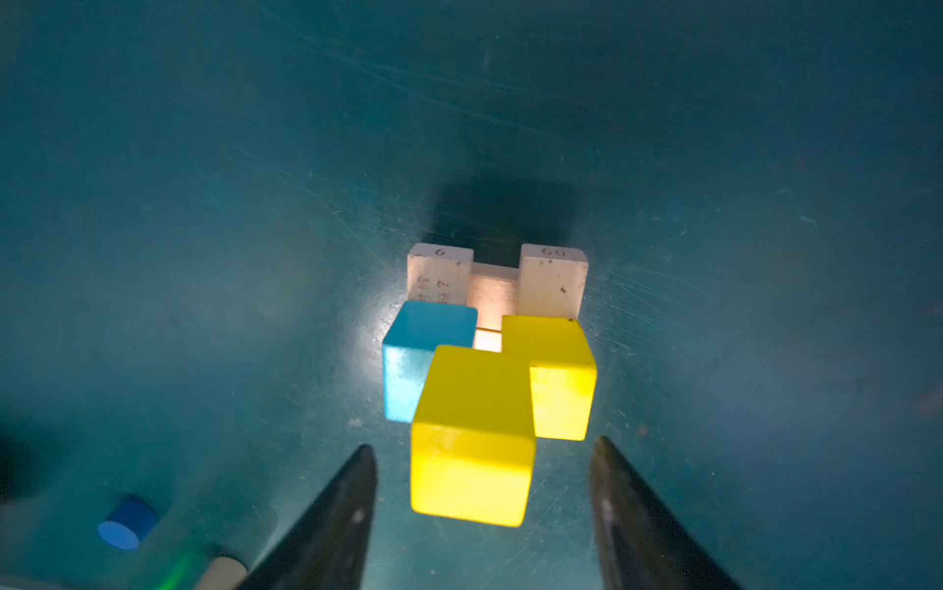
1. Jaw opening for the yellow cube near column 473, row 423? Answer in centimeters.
Close to 2.9 cm.
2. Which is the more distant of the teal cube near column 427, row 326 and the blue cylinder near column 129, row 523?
That's the blue cylinder.
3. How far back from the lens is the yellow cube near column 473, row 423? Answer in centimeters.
Roughly 7.9 cm.
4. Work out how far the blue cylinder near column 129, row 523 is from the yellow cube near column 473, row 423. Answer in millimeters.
I'd say 326 mm.
